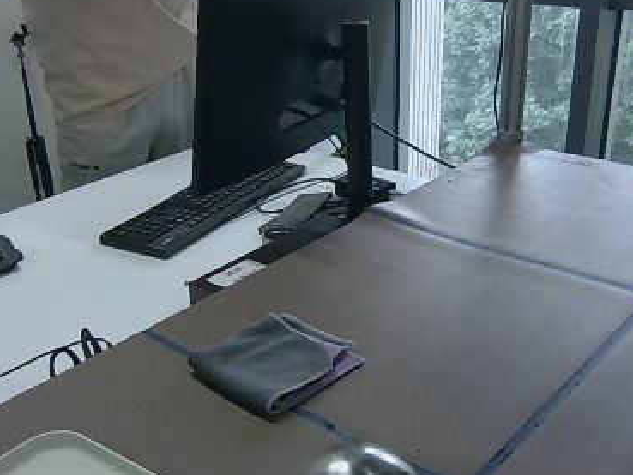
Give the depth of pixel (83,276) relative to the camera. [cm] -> 120.2cm
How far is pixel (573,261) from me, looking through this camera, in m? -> 0.969m
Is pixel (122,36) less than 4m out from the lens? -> Yes
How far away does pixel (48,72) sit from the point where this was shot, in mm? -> 1702mm
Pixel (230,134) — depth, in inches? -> 43.9in
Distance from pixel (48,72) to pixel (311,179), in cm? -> 63.0cm
